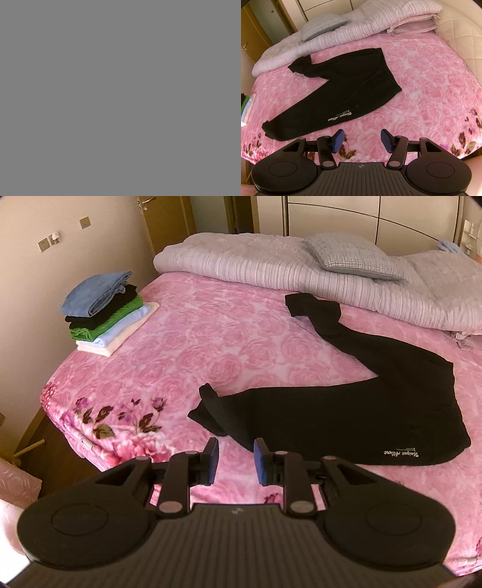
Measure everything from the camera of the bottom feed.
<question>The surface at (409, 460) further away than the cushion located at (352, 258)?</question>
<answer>no</answer>
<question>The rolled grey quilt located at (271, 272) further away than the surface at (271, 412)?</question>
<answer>yes</answer>
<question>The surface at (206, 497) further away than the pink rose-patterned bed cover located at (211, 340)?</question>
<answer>no</answer>
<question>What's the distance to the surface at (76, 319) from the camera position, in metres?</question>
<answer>0.614 metres</answer>
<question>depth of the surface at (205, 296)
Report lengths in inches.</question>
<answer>34.8 inches</answer>
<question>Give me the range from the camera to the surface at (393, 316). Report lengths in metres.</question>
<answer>0.691 metres</answer>
